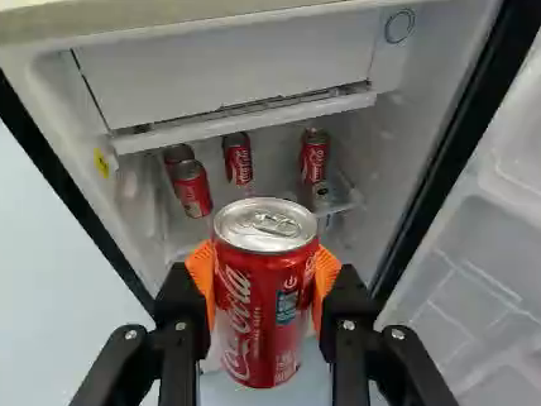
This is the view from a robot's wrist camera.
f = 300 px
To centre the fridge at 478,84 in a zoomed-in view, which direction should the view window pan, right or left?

right

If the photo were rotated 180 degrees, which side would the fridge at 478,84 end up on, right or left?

left

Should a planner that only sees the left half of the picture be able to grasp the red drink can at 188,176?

yes

